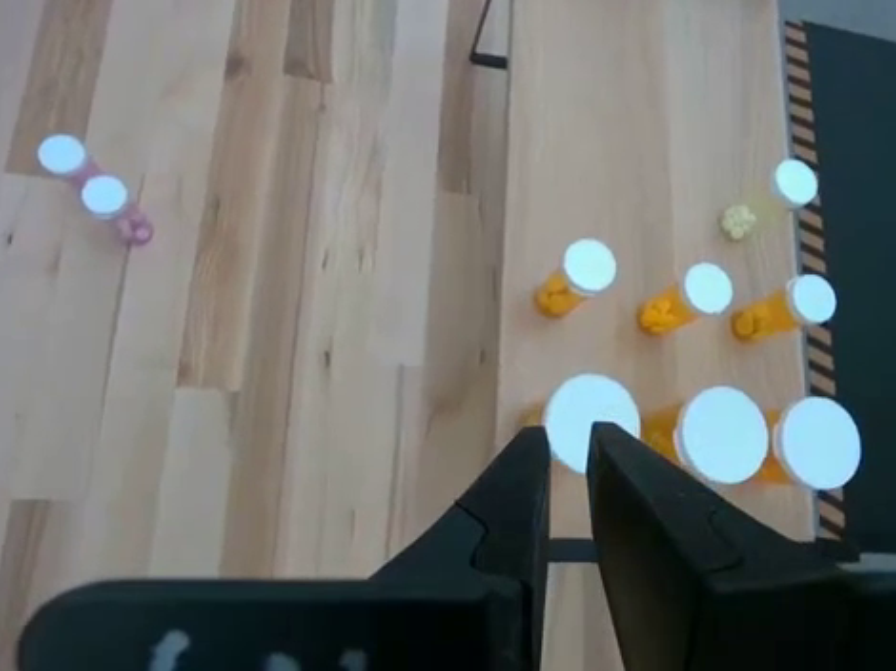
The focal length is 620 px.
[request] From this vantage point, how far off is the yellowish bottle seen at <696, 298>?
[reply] 31.0 centimetres.
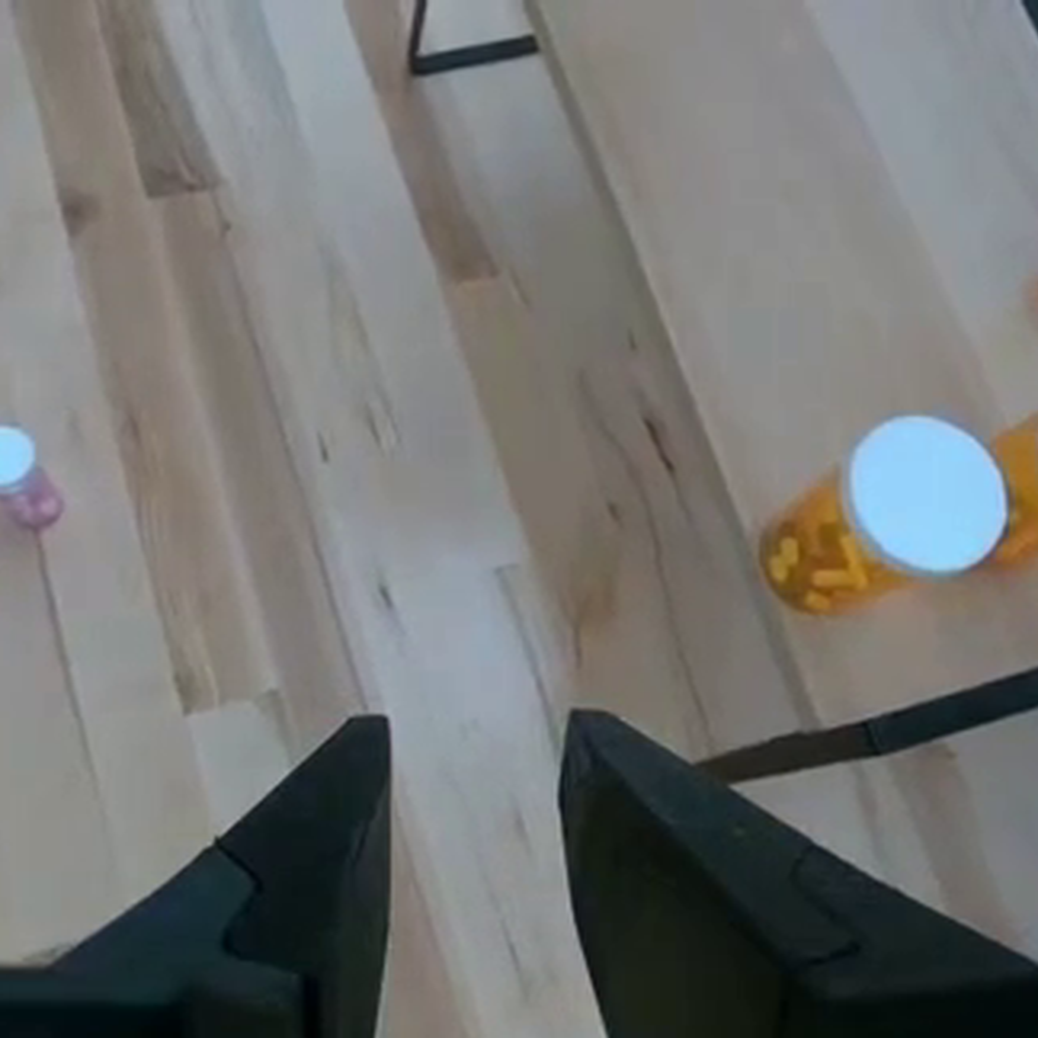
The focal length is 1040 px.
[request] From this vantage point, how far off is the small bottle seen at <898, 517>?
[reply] 28.0 centimetres.
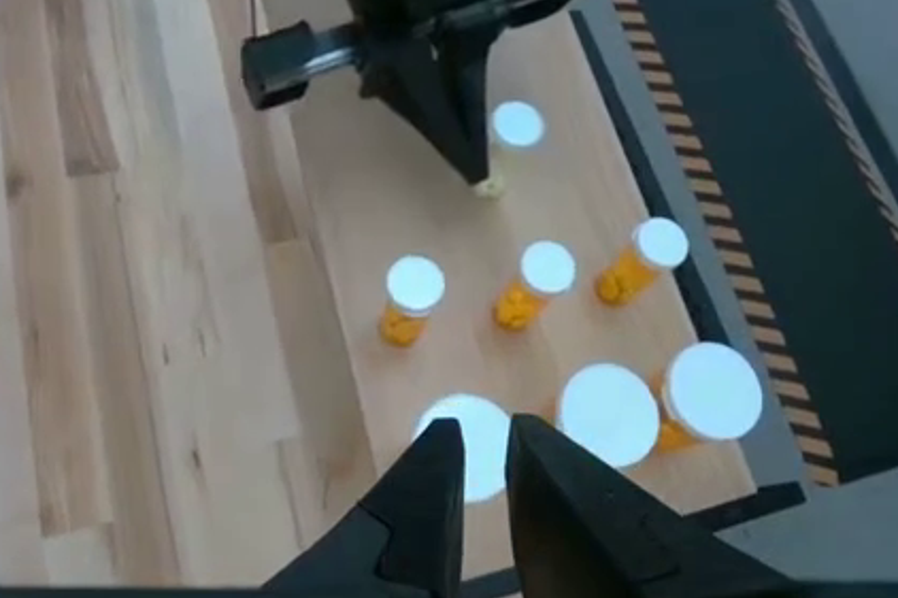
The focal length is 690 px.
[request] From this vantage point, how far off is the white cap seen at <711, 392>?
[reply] 31.0 centimetres.
